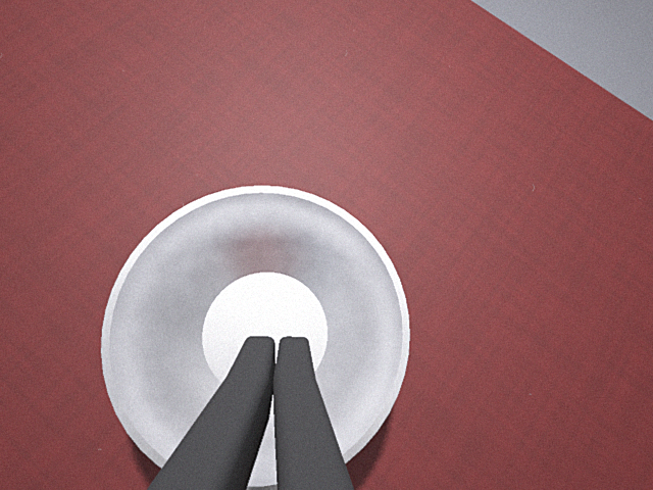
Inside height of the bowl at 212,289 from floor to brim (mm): 39
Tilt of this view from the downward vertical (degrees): 19
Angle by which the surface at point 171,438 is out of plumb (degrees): 24
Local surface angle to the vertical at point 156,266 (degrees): 25
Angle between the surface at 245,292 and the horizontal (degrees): 0
